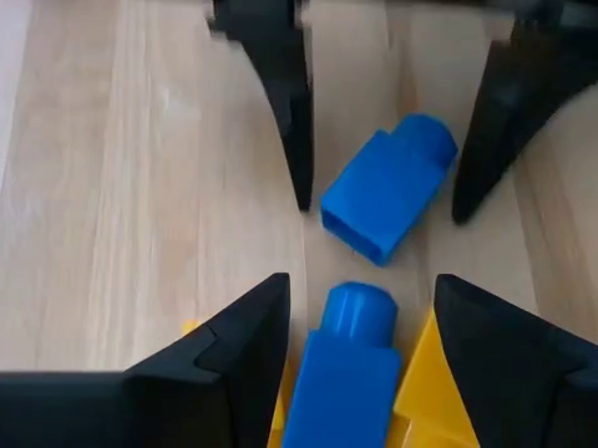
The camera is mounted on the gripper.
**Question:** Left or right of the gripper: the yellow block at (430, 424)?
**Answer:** For the yellow block at (430, 424), it's right.

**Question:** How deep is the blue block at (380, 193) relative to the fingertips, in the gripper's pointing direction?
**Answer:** 1.8in along the approach axis.

